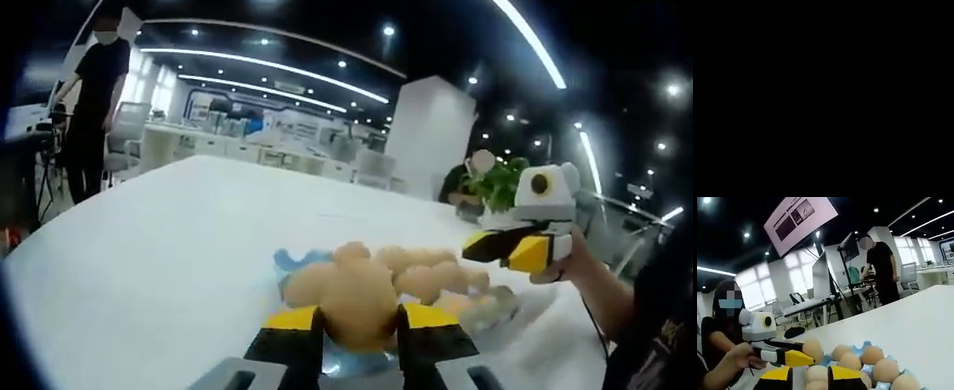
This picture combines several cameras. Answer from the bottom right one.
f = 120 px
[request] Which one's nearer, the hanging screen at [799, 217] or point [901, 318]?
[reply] Point [901, 318].
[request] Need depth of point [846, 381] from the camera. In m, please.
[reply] 0.071 m.
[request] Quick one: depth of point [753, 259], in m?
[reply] 3.797 m.
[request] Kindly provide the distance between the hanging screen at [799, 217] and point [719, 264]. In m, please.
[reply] 4.002 m.
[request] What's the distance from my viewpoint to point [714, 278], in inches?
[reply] 125.8 in.
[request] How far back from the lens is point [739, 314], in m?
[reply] 0.223 m.
